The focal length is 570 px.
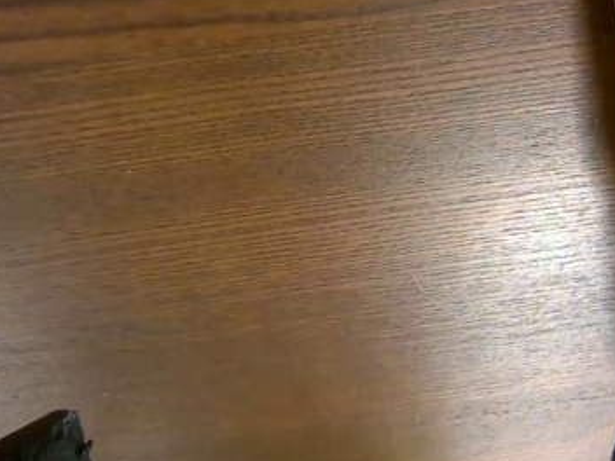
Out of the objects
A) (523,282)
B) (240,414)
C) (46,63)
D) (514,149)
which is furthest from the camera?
(240,414)

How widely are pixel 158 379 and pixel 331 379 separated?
7.5 centimetres

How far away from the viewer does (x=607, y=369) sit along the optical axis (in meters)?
0.261

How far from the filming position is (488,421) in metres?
0.274

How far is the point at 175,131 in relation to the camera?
0.641 feet

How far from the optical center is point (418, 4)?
0.178m

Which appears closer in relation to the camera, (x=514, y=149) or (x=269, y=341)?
(x=514, y=149)

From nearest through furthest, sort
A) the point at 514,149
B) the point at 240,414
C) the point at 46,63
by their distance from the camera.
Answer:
the point at 46,63
the point at 514,149
the point at 240,414

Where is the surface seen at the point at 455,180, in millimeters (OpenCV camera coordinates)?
(55, -18, 208)

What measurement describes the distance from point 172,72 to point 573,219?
160mm

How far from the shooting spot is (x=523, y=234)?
0.222 meters

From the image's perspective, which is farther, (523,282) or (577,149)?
(523,282)

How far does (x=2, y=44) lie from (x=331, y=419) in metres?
0.200

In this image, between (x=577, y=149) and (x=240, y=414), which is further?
(x=240, y=414)

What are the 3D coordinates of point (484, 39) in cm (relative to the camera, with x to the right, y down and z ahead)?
(5.9, -6.3, 18.4)

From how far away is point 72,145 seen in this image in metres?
0.196

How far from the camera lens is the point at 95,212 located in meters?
0.209

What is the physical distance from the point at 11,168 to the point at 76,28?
0.055 m

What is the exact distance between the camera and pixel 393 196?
21.1 centimetres

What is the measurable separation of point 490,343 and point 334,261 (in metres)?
0.085

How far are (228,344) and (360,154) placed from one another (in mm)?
100

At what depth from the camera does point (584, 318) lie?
245mm

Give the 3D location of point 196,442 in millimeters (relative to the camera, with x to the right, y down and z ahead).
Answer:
(-52, 100, 270)
